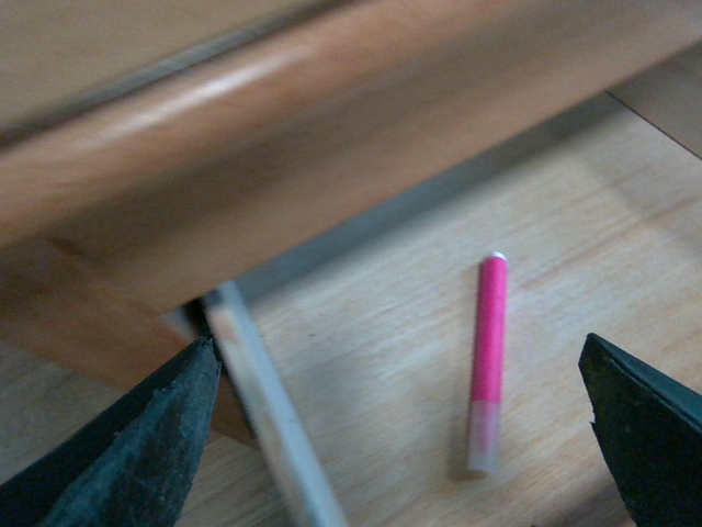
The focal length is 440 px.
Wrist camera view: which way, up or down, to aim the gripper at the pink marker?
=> down
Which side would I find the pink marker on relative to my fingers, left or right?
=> right
